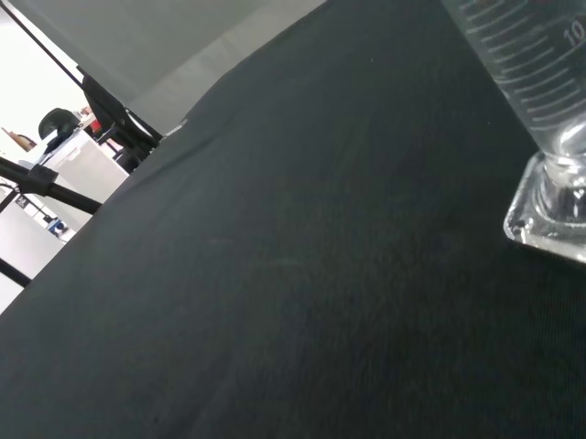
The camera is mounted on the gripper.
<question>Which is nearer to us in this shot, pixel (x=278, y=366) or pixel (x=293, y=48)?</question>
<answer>Pixel (x=278, y=366)</answer>
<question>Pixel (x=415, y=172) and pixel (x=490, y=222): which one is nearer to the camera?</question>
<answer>Pixel (x=490, y=222)</answer>
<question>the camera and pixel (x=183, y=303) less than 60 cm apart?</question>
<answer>Yes</answer>
